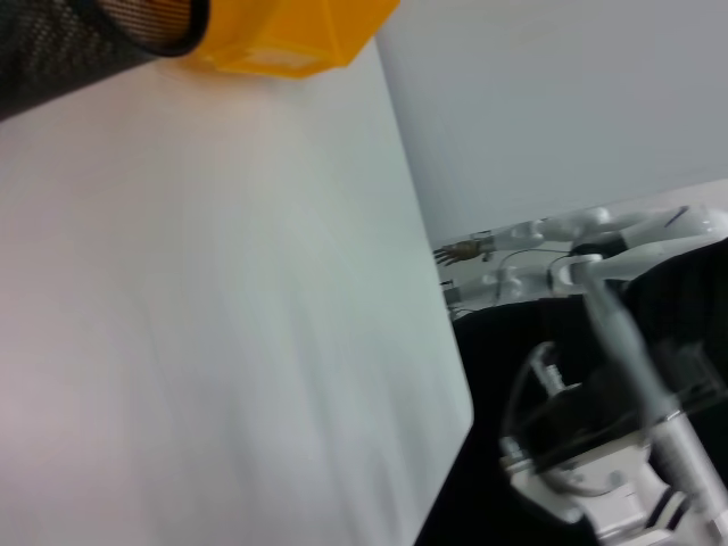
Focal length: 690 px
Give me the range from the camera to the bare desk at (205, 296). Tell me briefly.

In camera coordinates, the bare desk at (205, 296) has a depth of 387 millimeters.

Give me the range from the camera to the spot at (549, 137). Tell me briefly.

In camera coordinates, the spot at (549, 137) has a depth of 761 millimeters.

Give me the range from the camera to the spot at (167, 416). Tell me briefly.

In camera coordinates, the spot at (167, 416) has a depth of 341 millimeters.

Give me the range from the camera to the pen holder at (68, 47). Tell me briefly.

In camera coordinates, the pen holder at (68, 47) has a depth of 217 millimeters.

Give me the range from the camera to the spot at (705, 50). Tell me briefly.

In camera coordinates, the spot at (705, 50) has a depth of 687 millimeters.

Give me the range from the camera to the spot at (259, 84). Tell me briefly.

In camera coordinates, the spot at (259, 84) has a depth of 494 millimeters.

